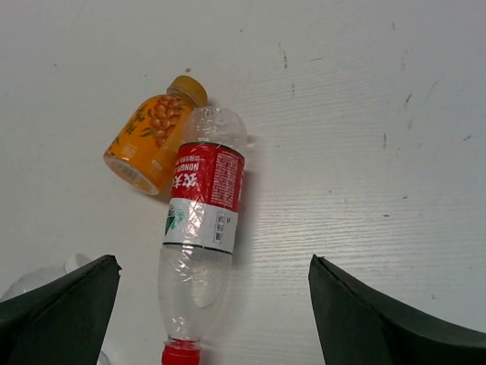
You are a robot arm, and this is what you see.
With x increasing rightward, is the step dx from the orange bottle located at 152,136 to the image centre positive?
yes
Suppose the photo is turned upside down. Does the red-label bottle located at 200,232 end up nearer the bottom than the orange bottle located at 152,136?
no
Would you be wrong to say the orange bottle located at 152,136 is in neither the centre nor the right of the picture?
no
